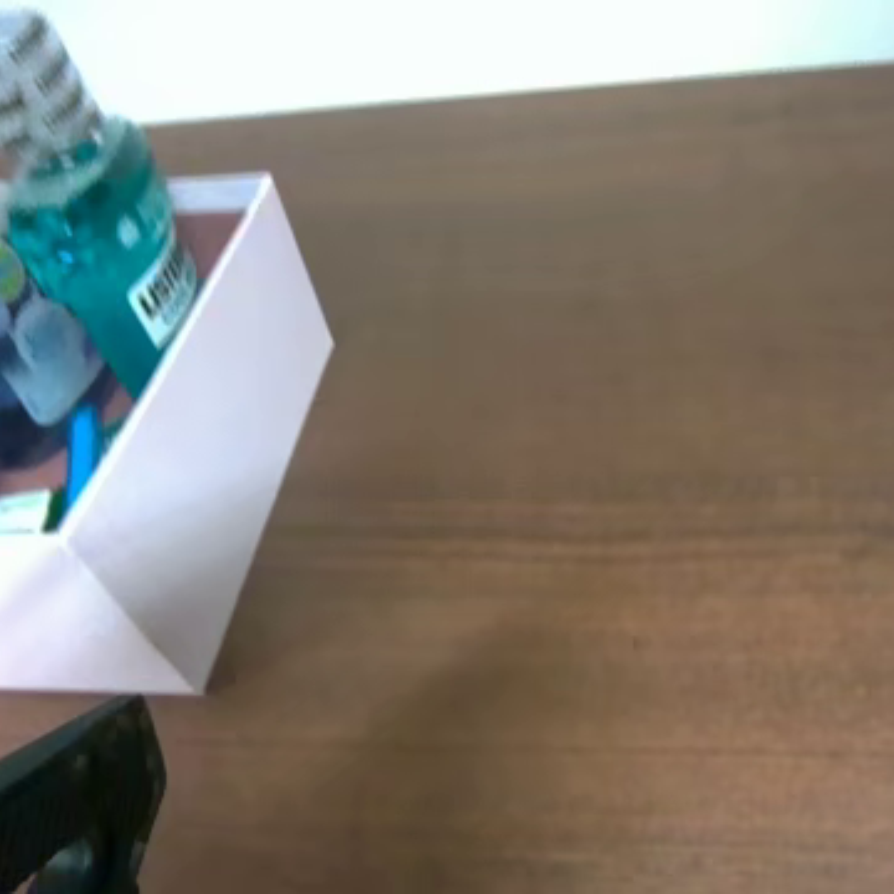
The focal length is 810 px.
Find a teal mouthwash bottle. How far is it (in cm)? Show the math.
Pixel: (93, 234)
Opposite edges: (7, 225), (160, 171)
Span in pixels = sqrt((160 - 7)**2 + (225 - 171)**2) = 162 px
True span ~ 5.3 cm
Depth = focal length * true span / span in pixels = 810 * 5.3 / 162 = 26.5 cm
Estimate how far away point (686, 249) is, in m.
0.44
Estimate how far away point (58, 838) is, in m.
0.08
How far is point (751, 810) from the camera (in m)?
0.24
